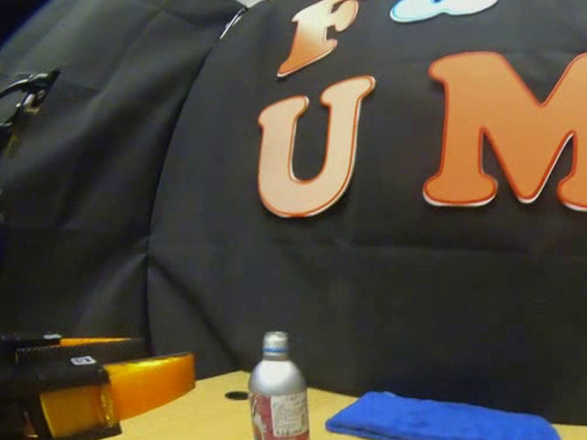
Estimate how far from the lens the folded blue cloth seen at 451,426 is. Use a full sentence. From where the picture was taken, the folded blue cloth seen at 451,426 is about 44.2 cm away.
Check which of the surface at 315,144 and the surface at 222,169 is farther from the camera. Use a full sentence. In terms of distance to the camera, between the surface at 315,144 and the surface at 222,169 the larger belongs to the surface at 222,169.
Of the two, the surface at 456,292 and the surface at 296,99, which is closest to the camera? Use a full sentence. Measured from the camera, the closer of the surface at 456,292 and the surface at 296,99 is the surface at 456,292.
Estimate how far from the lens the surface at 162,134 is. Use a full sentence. The surface at 162,134 appears at a camera distance of 119.6 cm.
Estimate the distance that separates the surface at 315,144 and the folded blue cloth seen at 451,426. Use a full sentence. The real-world distance between the surface at 315,144 and the folded blue cloth seen at 451,426 is approximately 67.8 cm.
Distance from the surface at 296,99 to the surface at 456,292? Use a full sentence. The estimated distance from the surface at 296,99 to the surface at 456,292 is 63.9 cm.
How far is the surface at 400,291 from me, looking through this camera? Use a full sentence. The distance between the lens and the surface at 400,291 is 63.3 cm.
